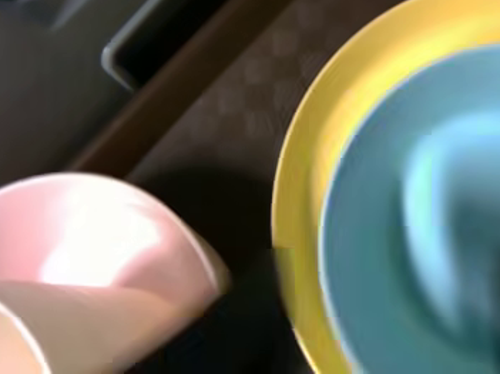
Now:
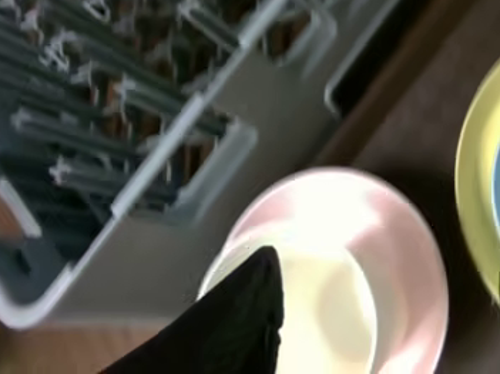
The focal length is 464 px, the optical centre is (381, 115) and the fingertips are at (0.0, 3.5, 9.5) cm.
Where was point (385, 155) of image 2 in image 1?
[193, 150]
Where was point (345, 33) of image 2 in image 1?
out of view
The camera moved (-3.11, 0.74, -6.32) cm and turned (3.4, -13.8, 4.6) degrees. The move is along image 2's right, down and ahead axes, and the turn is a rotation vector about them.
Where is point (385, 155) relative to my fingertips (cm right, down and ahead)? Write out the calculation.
Same point in image 1: (193, 150)
Lens distortion: small
Corrected for the turn = (193, 150) rotated by (-3.4, 13.8, -4.6) degrees = (317, 185)
Disparity in x = 317 - 385 = -68 px
Pixels from centre = 317 - 381 = -64 px
Depth = (focal length * move right - pixels from centre * move ahead) / disparity = (464 * (-3.11) - (-64) * (-6.32)) / (-68) = (-1443.04 - 404.48) / (-68) = -1847.52 / (-68) = 27.2 cm
Right of the camera = (x - centre x) * depth / focal length = (385 - 381) * 27.2 / 464 = 0.2 cm
Down from the camera = (y - centre y) * depth / focal length = (155 - 115) * 27.2 / 464 = 2.3 cm
From the fingertips = (right, down, depth) - fingertips = (0.2, 2.3, 27.2) - (0.0, 3.5, 9.5) = (0.2, -1.2, 17.7) cm
Between the fingers? no
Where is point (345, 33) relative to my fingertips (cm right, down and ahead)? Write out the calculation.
Same point in image 1: out of view, so can't triangulate
Depth by eye ≈ 25.2 cm
Right of the camera = (x - centre x) * depth / focal length = (345 - 381) * 25.2 / 464 = -2.0 cm
Down from the camera = (y - centre y) * depth / focal length = (33 - 115) * 25.2 / 464 = -4.5 cm
From the fingertips = (right, down, depth) - fingertips = (-2.0, -4.5, 25.2) - (0.0, 3.5, 9.5) = (-2.0, -8.0, 15.7) cm
Between the fingers? no
